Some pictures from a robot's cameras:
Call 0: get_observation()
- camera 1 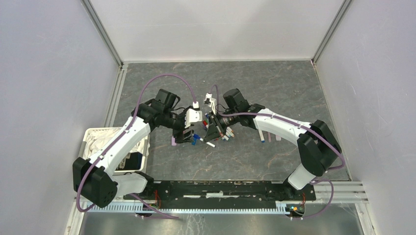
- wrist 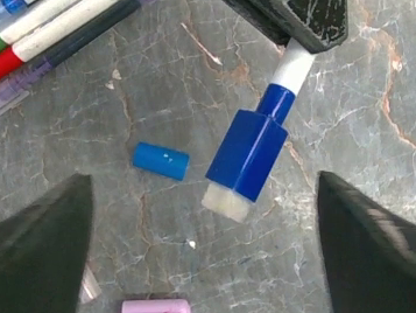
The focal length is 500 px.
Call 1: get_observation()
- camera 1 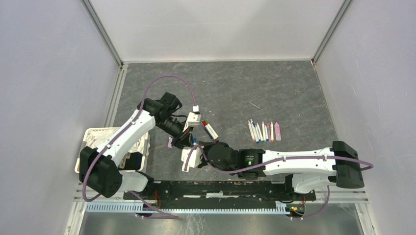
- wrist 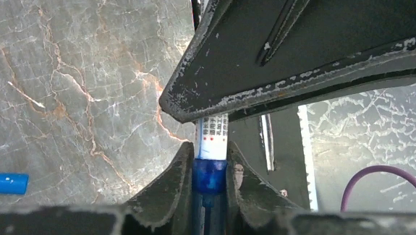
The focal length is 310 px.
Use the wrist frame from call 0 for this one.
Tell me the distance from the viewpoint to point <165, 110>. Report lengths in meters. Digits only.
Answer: 0.299
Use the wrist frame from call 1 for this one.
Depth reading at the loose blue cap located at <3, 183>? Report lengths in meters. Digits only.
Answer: 0.242
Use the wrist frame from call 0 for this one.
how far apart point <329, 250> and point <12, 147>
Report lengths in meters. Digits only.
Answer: 0.228
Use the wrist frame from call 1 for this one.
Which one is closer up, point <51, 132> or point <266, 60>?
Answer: point <266, 60>
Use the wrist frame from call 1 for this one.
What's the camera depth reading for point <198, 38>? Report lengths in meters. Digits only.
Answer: 0.101
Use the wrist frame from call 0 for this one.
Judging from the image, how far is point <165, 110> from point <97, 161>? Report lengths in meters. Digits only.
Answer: 0.051
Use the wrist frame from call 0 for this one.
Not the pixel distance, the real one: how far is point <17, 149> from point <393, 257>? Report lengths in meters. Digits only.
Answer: 0.261
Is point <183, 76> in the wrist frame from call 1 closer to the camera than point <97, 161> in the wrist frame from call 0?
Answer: yep
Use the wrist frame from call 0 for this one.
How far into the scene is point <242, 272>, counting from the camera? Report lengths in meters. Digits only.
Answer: 0.309
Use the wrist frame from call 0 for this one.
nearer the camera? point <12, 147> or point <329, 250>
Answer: point <329, 250>
